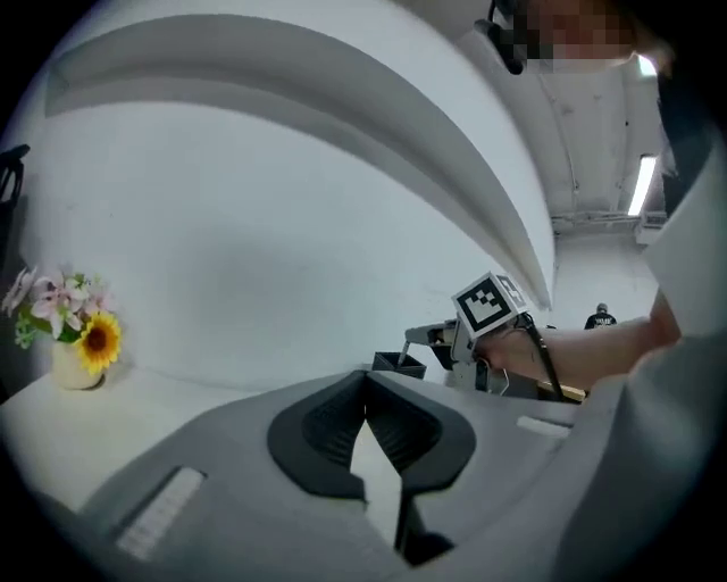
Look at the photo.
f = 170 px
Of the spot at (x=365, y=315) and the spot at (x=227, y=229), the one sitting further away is the spot at (x=365, y=315).
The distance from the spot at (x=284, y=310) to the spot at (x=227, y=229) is 0.184 meters.
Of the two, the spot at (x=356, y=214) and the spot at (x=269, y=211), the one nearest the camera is the spot at (x=269, y=211).
